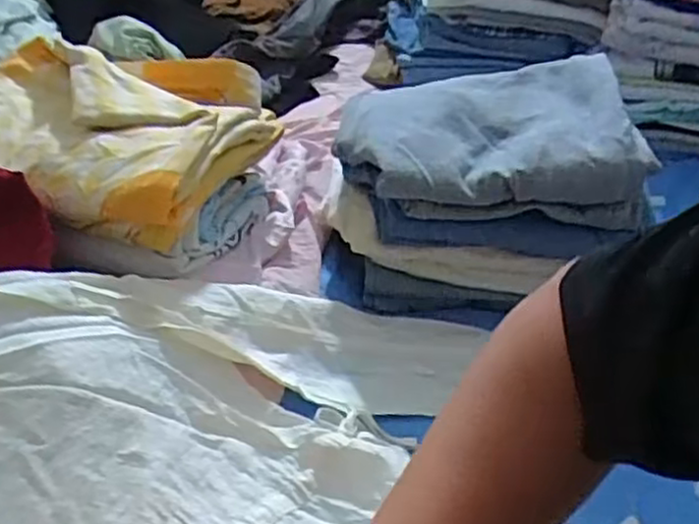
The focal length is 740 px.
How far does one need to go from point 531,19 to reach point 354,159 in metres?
0.509

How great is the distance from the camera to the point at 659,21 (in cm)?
102.4

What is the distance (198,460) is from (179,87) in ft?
1.272

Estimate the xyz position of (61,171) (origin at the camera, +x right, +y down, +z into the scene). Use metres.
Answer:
(-0.248, -0.078, 0.618)

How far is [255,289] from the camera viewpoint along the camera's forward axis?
65.8 cm

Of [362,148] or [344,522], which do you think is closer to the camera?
[344,522]

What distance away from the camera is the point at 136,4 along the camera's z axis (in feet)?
3.914

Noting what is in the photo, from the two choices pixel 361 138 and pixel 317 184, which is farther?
pixel 317 184

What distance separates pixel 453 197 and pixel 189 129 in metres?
0.244

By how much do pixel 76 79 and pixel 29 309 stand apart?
269 mm

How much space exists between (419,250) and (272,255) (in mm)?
146

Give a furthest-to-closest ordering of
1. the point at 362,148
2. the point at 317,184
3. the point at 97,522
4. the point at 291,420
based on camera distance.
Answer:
the point at 317,184, the point at 362,148, the point at 291,420, the point at 97,522

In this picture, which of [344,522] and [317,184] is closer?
[344,522]

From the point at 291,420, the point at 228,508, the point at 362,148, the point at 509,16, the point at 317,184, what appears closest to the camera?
the point at 228,508

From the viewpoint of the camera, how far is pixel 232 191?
2.456ft

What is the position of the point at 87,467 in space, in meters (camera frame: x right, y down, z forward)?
(-0.168, 0.131, 0.469)

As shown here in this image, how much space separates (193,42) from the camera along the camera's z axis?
1.307 meters

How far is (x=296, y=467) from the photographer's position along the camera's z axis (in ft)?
1.828

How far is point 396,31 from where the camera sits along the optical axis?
1205mm

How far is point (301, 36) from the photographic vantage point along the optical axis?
124.4cm

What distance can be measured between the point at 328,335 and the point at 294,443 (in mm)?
136

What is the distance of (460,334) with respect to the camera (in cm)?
72.1

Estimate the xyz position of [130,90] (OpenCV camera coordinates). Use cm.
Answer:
(-21.0, -16.4, 68.8)
